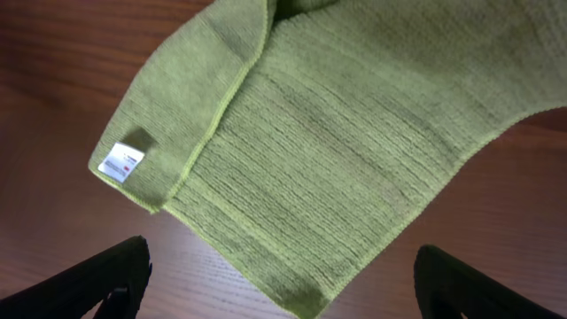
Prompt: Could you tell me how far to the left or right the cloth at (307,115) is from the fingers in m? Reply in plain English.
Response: Maybe 0.019 m to the right.

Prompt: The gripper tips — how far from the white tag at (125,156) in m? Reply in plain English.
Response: Around 0.178 m, I'd say.

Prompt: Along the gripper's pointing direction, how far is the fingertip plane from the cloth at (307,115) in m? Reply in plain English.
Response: It's 0.135 m.

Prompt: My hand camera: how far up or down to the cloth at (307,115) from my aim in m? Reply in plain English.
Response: Just 0.011 m up.

